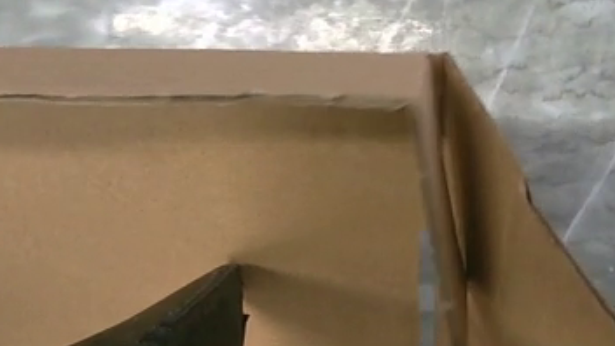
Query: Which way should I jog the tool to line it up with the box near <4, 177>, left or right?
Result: Left.
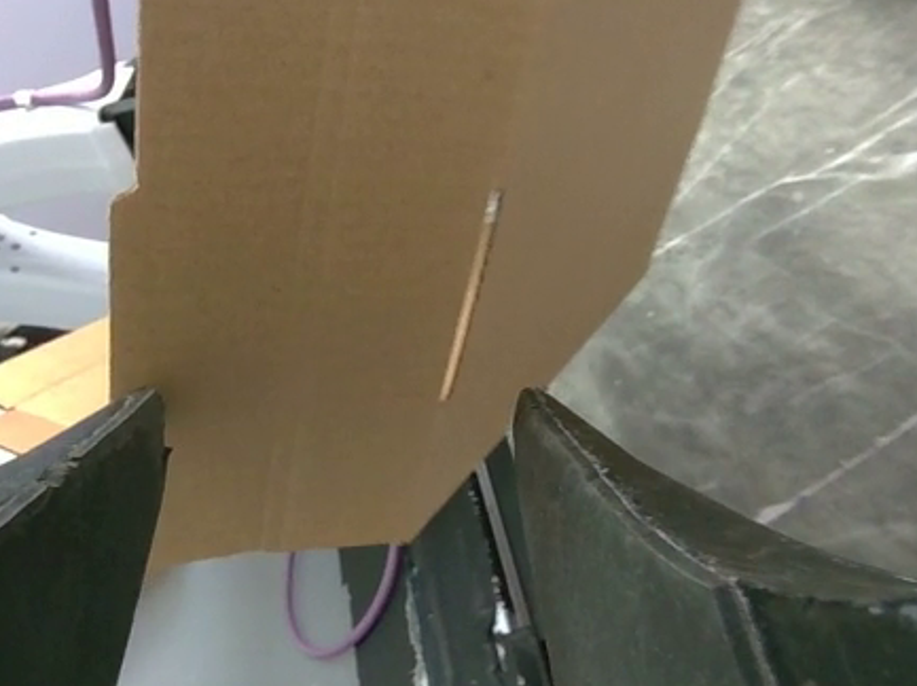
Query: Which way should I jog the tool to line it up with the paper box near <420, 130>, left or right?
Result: Right.
